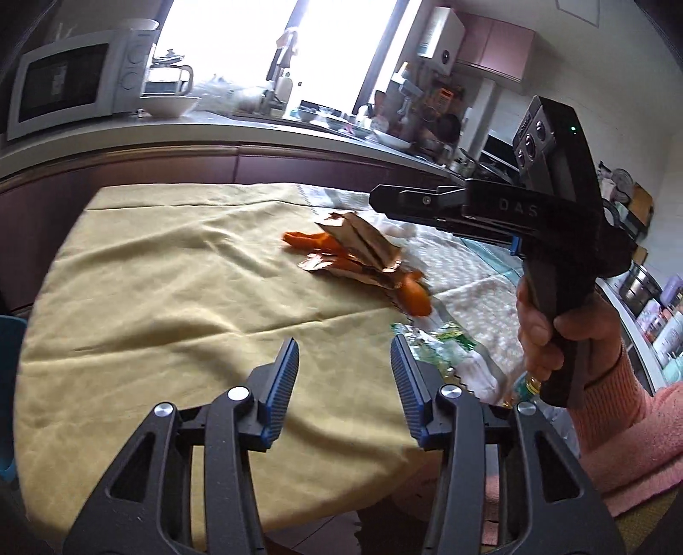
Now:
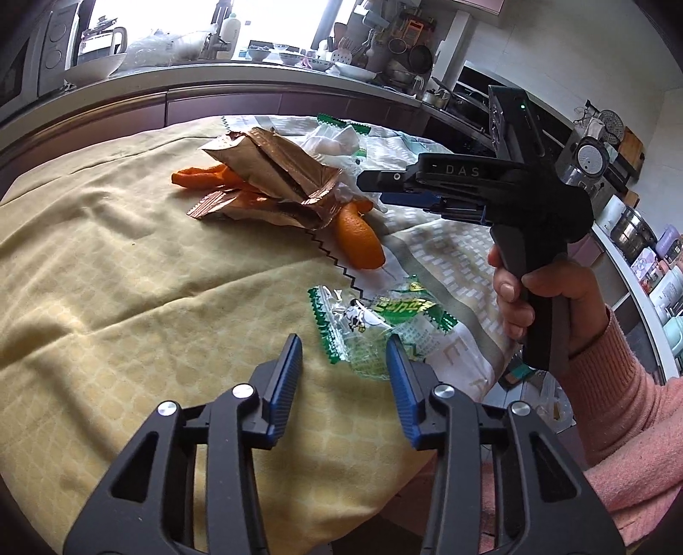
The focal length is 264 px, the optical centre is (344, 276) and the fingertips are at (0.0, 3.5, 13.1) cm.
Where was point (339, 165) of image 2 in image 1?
[400, 244]
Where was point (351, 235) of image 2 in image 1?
[410, 293]
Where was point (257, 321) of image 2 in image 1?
[362, 339]
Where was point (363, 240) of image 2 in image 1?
[417, 297]
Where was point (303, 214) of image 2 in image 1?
[381, 278]
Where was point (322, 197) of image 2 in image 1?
[395, 268]
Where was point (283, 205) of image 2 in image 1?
[368, 271]
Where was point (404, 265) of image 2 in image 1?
[441, 316]
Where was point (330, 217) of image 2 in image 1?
[398, 282]
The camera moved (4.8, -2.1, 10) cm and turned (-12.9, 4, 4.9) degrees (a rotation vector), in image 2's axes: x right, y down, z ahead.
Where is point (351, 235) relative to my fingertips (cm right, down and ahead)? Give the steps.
Match in image 1: (410, 293)
Lens distortion: too large to triangulate
Estimated depth ≈ 17.7 cm
Right of the camera = (x − centre x) × depth ÷ focal length = (351 − 344) × 17.7 ÷ 264 = 0.5 cm
Down from the camera = (y − centre y) × depth ÷ focal length = (235 − 276) × 17.7 ÷ 264 = -2.7 cm
From the fingertips = (right, down, depth) − fingertips = (0.5, -2.7, 17.7) − (0.0, 3.5, 13.1) = (0.5, -6.2, 4.6) cm
If I closed now, would that point be between the fingertips? no
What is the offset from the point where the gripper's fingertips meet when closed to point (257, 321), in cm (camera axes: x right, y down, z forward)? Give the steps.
Match in image 1: (362, 339)
Lens distortion: small
Without the rotation = (362, 339) rotated by (12.9, -4, -4.9) degrees = (346, 277)
Parallax in x = 346 − 257 = 89 px
Pixels from centre = 346 − 344 = 2 px
Depth = (focal length × move right − pixels from centre × move ahead) ÷ parallax = (264 × 4.8 − 2 × 10) ÷ 89 = (1267.2 − 20) ÷ 89 = 1247.2 ÷ 89 = 14.0 cm
Right of the camera ≈ -4.9 cm
Down from the camera ≈ 2.5 cm
From the fingertips = (right, down, depth) − fingertips = (-4.9, 2.5, 14.0) − (0.0, 3.5, 13.1) = (-4.9, -1.0, 0.9) cm
If I closed now, would that point be between the fingertips? maybe
